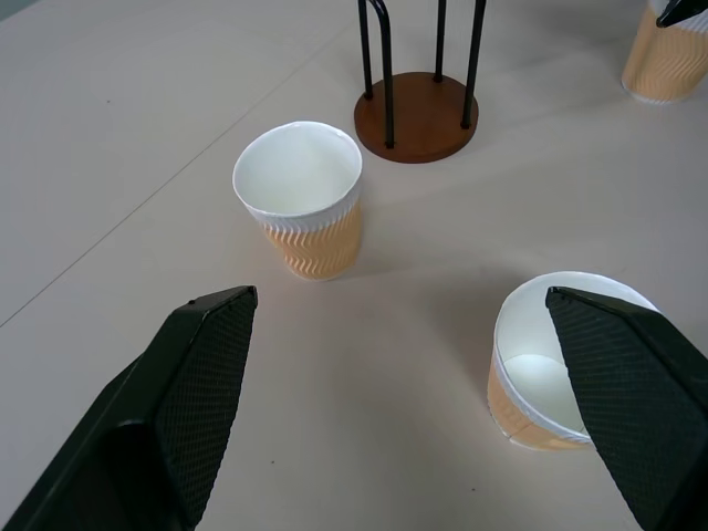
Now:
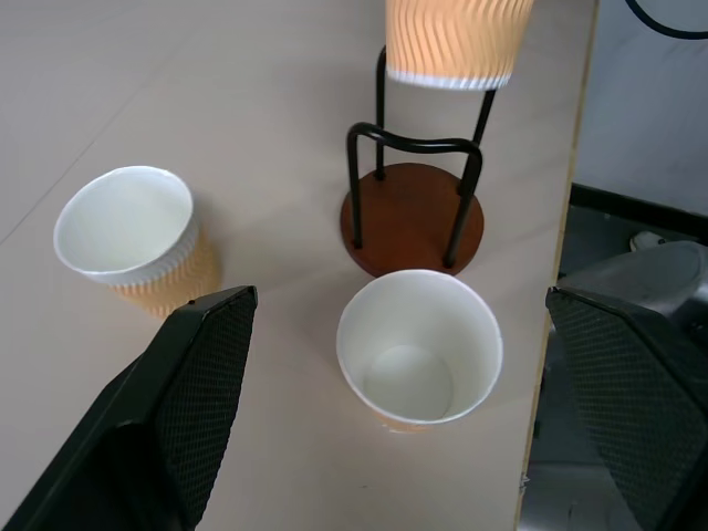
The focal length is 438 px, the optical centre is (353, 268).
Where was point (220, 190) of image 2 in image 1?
[373, 164]
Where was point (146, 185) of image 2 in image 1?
[318, 142]
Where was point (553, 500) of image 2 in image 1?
out of view
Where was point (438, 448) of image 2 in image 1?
[557, 474]
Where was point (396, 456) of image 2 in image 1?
[508, 468]
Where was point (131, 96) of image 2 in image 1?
[303, 64]
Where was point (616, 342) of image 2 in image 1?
on the gripper
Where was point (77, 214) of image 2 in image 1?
[254, 157]
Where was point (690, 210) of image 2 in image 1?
out of view
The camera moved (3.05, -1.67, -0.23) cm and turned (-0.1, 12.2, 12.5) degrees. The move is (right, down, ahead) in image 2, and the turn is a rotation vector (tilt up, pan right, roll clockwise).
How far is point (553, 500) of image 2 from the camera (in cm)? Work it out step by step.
Same point in image 1: out of view, so can't triangulate
Depth ~ 38.7 cm
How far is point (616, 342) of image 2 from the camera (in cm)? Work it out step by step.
Same point in image 1: it moves with the camera, so can't triangulate
Depth ~ 7.8 cm
